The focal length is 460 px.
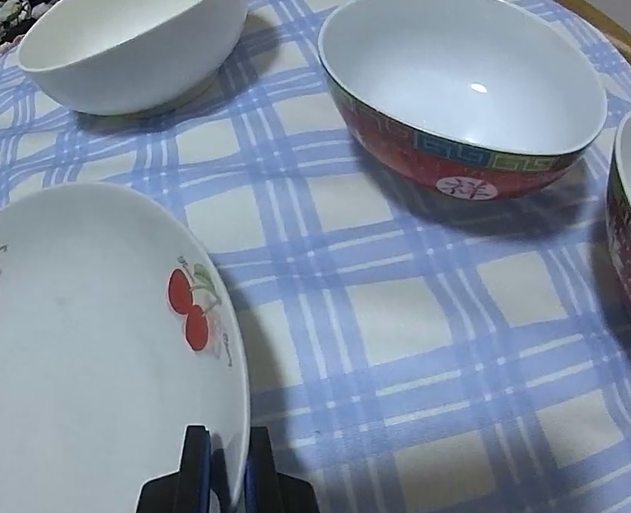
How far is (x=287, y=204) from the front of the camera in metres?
0.183

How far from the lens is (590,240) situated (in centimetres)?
17.1

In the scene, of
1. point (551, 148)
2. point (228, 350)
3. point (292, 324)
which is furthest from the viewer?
point (551, 148)

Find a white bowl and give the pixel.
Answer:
[136, 34]

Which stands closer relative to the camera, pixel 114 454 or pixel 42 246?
pixel 114 454

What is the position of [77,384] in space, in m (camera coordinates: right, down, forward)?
(-0.088, 0.047, 0.152)

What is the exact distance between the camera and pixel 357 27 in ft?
0.592

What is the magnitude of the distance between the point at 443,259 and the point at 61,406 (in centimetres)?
15.2

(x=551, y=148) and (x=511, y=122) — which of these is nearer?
(x=551, y=148)

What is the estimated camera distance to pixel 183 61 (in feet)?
0.660

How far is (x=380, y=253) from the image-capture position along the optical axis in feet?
0.550

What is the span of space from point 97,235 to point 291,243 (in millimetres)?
75

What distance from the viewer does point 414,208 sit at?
0.587ft

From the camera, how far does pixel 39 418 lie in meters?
0.145

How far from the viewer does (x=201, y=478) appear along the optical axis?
0.297 ft

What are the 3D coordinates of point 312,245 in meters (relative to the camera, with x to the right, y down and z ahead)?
(-0.001, -0.004, 0.171)

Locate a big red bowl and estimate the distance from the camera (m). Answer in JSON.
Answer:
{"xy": [459, 94], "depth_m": 0.209}

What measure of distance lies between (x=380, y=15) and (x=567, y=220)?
116 mm

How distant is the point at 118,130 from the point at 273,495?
211 mm
